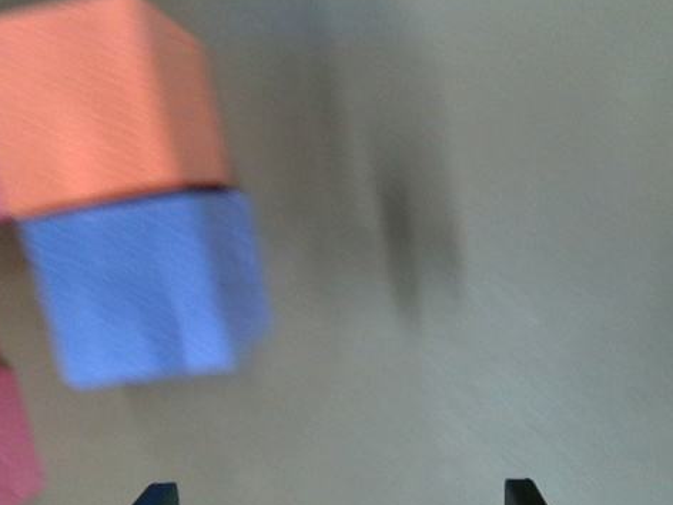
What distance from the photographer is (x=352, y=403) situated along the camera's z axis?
0.25 metres

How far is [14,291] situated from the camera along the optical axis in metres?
0.26

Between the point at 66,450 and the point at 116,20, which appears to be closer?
the point at 116,20

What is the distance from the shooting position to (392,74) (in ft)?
0.76

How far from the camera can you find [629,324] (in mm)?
233

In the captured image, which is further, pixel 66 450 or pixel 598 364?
pixel 66 450

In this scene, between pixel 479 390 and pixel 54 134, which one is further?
pixel 479 390

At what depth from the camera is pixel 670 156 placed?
0.732 ft

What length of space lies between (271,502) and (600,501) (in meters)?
0.16

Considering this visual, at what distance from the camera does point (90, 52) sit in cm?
17.8

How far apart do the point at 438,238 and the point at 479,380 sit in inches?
2.65

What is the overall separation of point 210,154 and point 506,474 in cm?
19.3

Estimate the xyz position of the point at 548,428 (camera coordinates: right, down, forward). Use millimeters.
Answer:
(98, 81, 243)

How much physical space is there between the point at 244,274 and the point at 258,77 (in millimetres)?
83

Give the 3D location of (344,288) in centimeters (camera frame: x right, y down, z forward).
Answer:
(0.4, 1.6, 24.4)

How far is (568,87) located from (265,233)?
0.462 feet

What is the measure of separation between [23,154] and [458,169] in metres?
0.16

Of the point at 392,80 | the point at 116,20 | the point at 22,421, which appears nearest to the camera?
the point at 116,20

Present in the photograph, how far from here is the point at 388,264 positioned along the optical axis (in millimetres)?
241

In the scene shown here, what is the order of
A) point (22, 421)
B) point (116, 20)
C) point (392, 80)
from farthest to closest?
point (22, 421) → point (392, 80) → point (116, 20)

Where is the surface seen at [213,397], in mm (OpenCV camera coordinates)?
(-57, 67, 257)

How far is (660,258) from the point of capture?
229 millimetres

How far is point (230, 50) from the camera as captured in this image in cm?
23.7
